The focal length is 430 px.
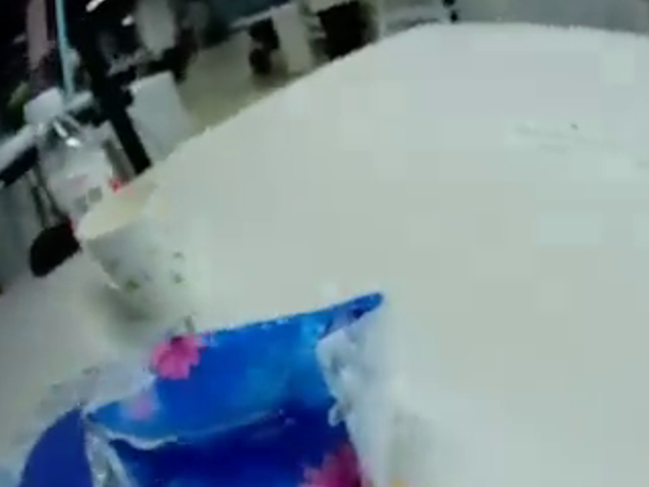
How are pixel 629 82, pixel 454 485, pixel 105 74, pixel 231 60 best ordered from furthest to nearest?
pixel 231 60 → pixel 105 74 → pixel 629 82 → pixel 454 485

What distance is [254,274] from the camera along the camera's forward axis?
0.298m

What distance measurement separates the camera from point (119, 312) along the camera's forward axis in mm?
315

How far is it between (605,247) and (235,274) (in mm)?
245

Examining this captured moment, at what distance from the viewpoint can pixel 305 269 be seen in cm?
28.4

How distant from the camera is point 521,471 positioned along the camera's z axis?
0.452 feet

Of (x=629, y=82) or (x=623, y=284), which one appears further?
(x=629, y=82)

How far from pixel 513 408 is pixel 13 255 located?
1882 millimetres

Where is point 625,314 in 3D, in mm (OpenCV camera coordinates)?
(151, 32, 178)

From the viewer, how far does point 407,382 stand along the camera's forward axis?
19.1 centimetres

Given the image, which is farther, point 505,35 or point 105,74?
point 505,35

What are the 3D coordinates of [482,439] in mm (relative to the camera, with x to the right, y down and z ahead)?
(64, 79, 155)

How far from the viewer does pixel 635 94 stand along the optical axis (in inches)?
15.21

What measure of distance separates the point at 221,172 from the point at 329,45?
298.1 cm

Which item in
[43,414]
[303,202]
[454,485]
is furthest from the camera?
[303,202]

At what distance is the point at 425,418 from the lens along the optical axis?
172 mm

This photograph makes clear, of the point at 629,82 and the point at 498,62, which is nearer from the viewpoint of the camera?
the point at 629,82

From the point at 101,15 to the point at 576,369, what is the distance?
16.086ft

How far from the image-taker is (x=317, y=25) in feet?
11.650

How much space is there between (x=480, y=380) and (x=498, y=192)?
161mm

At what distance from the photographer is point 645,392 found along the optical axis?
14.2 cm

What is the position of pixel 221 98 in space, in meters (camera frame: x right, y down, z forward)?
(-1.016, -1.436, 4.018)

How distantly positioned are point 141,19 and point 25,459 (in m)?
4.723
